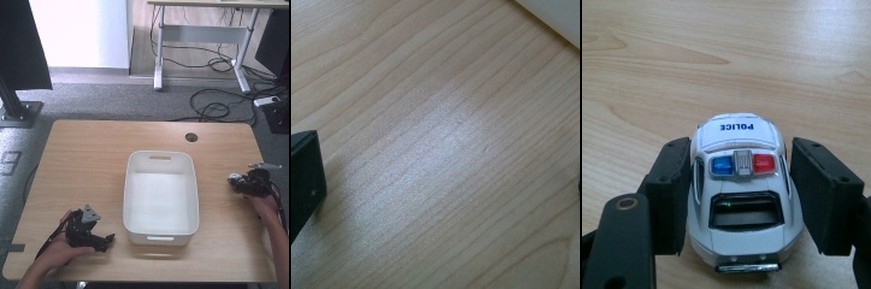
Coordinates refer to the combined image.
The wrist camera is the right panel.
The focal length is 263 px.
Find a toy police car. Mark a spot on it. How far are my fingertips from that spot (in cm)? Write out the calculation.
Where the fingertips would meet: pixel (739, 159), depth ≈ 11.2 cm
Toy police car: pixel (740, 186), depth ≈ 8.4 cm
Ahead = object depth - fingertip depth = 8.4 - 11.2 = -2.8 cm
Right of the fingertips ≈ -0.2 cm
Down from the fingertips ≈ 0.7 cm
Total distance = √(ahead² + right² + down²) = √((-2.8)² + (-0.2)² + 0.7²) = 2.9 cm
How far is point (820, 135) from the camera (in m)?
0.13
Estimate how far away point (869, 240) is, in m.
0.06
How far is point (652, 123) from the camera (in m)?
0.14
